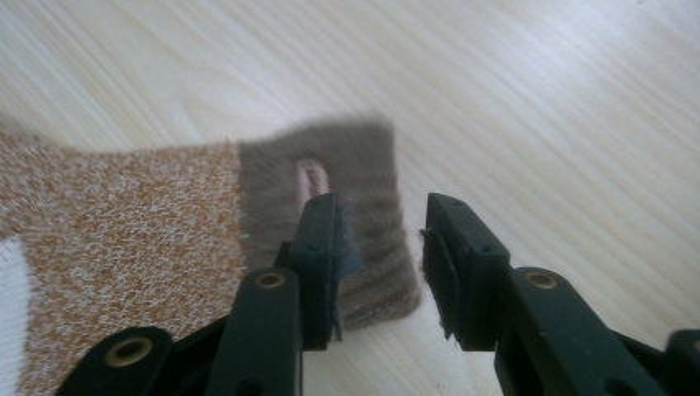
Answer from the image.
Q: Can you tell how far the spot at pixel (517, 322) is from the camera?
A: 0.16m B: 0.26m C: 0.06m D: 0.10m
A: C: 0.06m
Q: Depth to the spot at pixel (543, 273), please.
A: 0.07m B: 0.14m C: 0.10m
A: A: 0.07m
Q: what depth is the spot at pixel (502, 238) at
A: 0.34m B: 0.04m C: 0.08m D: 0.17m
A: D: 0.17m
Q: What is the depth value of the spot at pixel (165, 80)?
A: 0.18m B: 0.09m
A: A: 0.18m
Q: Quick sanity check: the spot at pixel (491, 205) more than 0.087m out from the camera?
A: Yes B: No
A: A: Yes
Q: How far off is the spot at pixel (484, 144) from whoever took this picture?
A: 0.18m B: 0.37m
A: A: 0.18m
